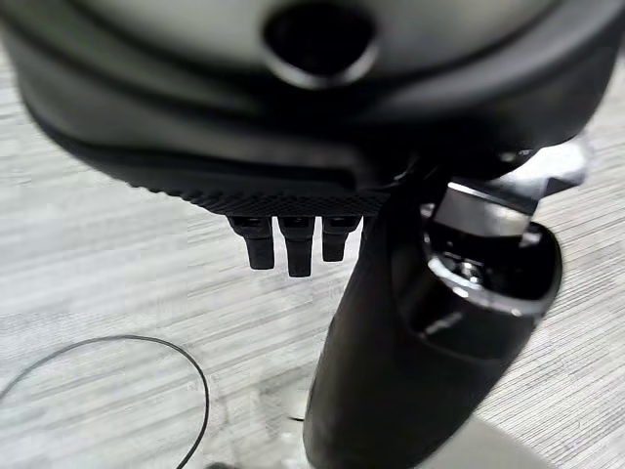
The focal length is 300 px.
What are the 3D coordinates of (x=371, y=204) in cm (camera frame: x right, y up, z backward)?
(1.2, 1.1, -8.1)

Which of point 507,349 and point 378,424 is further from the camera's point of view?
point 378,424

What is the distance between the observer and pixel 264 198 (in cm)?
7.9

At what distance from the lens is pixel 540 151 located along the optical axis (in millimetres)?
63

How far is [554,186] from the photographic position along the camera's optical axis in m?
0.064

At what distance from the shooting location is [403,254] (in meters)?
0.065

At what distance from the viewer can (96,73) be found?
47 millimetres

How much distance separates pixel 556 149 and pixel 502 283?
31mm

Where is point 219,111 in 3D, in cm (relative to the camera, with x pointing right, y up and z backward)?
(-1.8, 2.3, -5.1)

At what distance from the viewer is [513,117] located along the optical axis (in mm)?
53

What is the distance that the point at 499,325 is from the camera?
0.058 metres

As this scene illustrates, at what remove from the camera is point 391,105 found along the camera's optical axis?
50 mm

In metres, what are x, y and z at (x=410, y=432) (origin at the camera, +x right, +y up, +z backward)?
(0.024, -0.053, -0.084)

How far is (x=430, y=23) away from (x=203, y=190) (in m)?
0.055

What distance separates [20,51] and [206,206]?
47mm

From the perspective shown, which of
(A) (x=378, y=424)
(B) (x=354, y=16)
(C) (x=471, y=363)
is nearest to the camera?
(B) (x=354, y=16)

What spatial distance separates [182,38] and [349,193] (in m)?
0.042

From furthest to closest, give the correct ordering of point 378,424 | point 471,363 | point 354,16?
1. point 378,424
2. point 471,363
3. point 354,16

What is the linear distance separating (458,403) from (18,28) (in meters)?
0.107

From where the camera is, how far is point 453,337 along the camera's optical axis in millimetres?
60

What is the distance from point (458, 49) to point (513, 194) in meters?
0.033

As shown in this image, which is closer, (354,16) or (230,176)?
(354,16)
